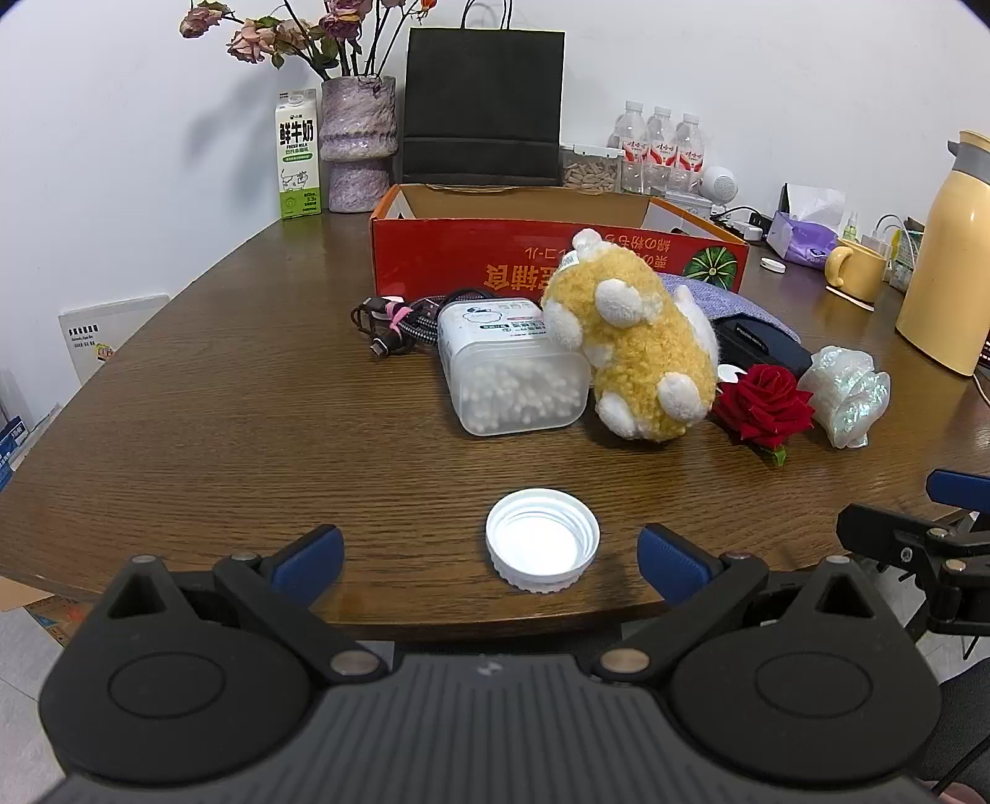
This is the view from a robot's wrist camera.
How much is the width of the white bottle cap located at x=541, y=534?
Answer:
4.1 centimeters
between the cardboard box located at x=503, y=241 and the yellow plush toy located at x=648, y=344 which is further from camera
Answer:
the cardboard box
Range to the white bottle cap located at x=541, y=534?
Answer:
16.9 centimeters
